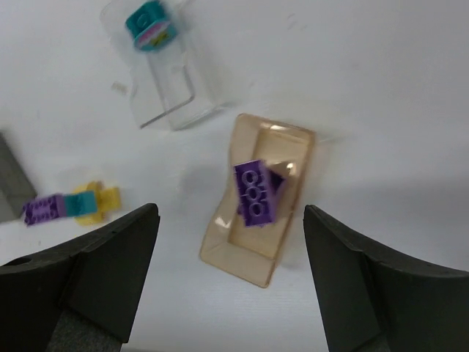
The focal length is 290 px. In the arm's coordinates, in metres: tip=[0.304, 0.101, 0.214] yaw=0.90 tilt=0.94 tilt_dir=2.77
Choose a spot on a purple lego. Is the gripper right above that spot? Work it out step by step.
Purple lego: at (45, 209)
Spot straight below the gripper: (300, 193)
Gap right in the image ≈ -0.297 m
Gap up in the image ≈ -0.023 m
Image right, in the arm's axes = (cos(yaw), sin(yaw)) = (cos(0.90), sin(0.90)) = (0.622, 0.783)
Image up, in the arm's axes = (-sin(yaw), cos(yaw)) = (-0.783, 0.622)
Move = gap right · image right + gap up · image up = -0.297 · (0.622, 0.783) + (-0.023) · (-0.783, 0.622) = (-0.167, -0.247) m
Target = tip + move = (0.304, 0.101) + (-0.167, -0.247) = (0.137, -0.146) m
Distance to move = √((-0.167)² + (-0.247)²) = 0.298 m
Lined up (within 0.02 m)? 0.298 ≥ 0.02, so no
